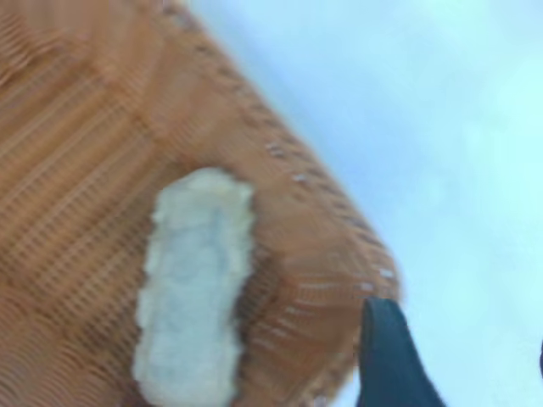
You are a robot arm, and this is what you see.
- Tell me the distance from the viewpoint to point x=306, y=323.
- About 0.326 m
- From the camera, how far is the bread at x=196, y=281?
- About 0.304 m
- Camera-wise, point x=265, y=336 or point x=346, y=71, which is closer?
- Point x=265, y=336
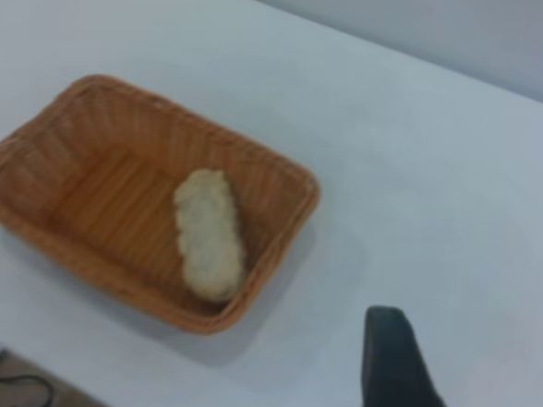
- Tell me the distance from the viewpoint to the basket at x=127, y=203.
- About 0.613 m
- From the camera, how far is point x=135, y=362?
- About 0.530 m
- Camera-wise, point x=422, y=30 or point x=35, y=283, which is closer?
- Point x=35, y=283
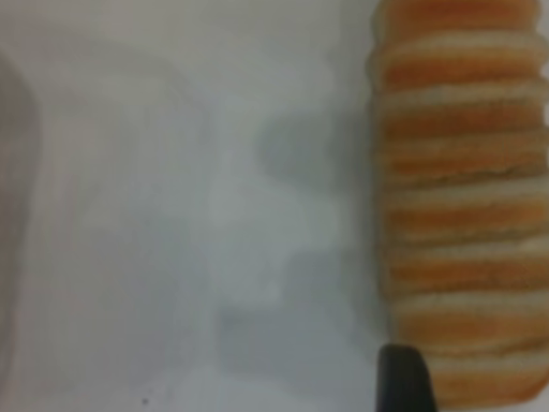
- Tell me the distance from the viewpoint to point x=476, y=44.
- About 0.213 m
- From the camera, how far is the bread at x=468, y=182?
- About 0.210 m
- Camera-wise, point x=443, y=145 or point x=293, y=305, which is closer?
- Point x=443, y=145
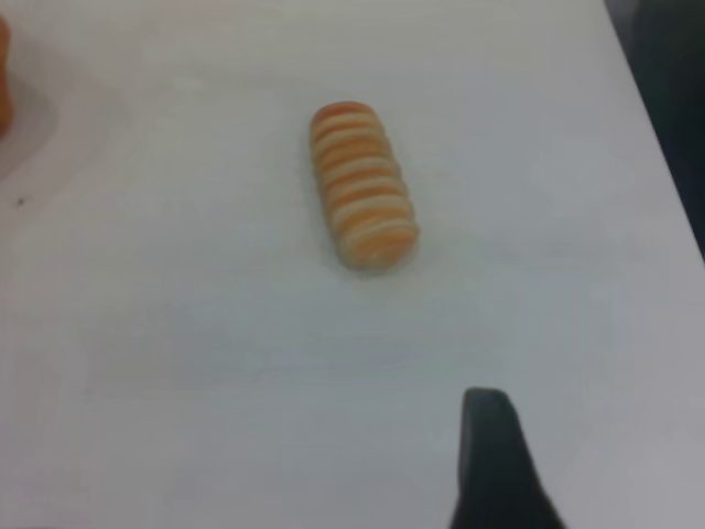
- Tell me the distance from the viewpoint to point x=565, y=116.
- About 0.573 m
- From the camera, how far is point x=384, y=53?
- About 0.607 m
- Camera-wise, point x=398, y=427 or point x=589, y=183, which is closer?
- Point x=398, y=427
